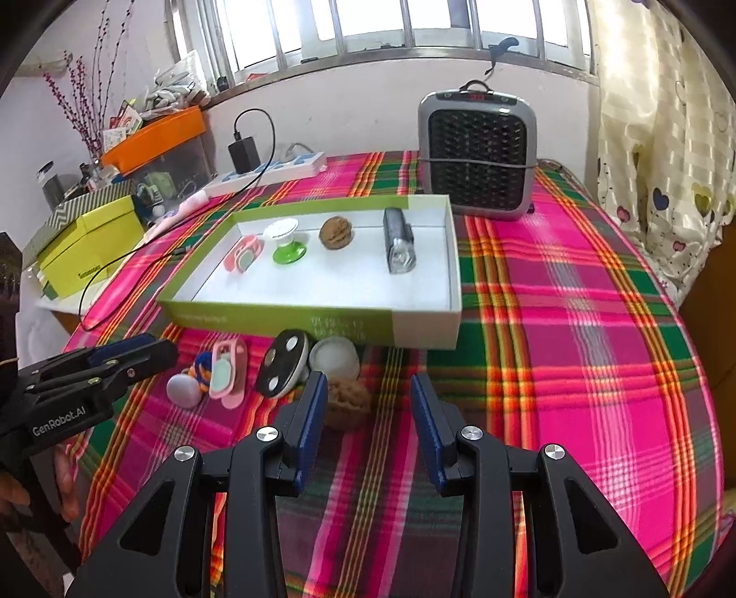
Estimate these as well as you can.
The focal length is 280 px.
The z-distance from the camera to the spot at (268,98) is 19.0 in.
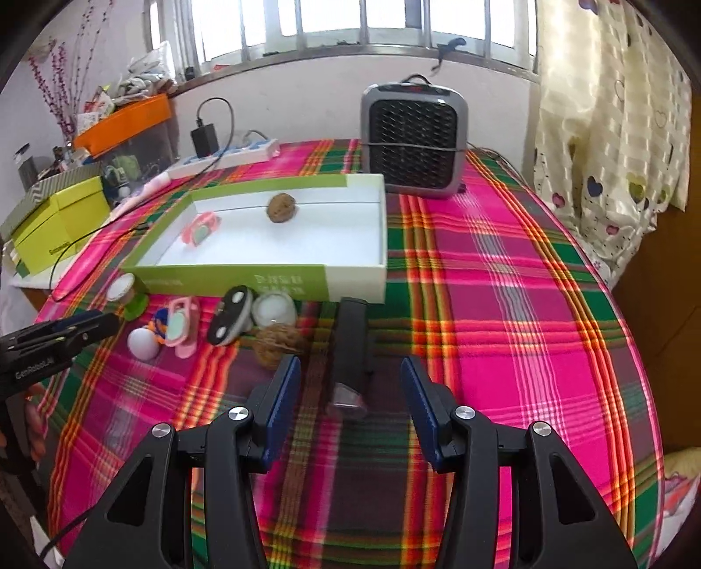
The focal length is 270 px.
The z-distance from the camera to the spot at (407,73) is 16.8 in.
